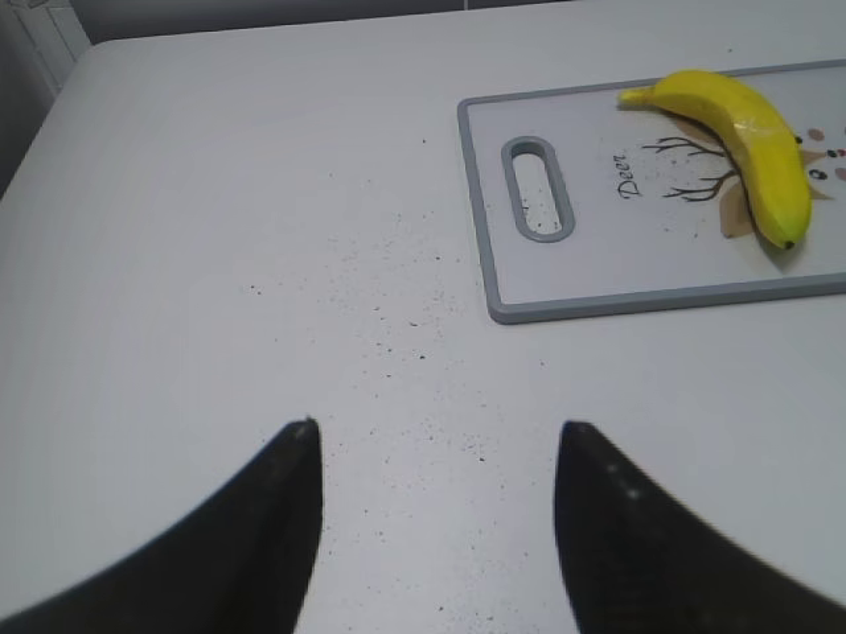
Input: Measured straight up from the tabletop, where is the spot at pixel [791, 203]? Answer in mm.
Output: 35
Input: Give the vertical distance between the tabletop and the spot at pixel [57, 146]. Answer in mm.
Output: 0
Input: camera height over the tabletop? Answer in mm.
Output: 328
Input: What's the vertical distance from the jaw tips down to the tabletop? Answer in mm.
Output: 214
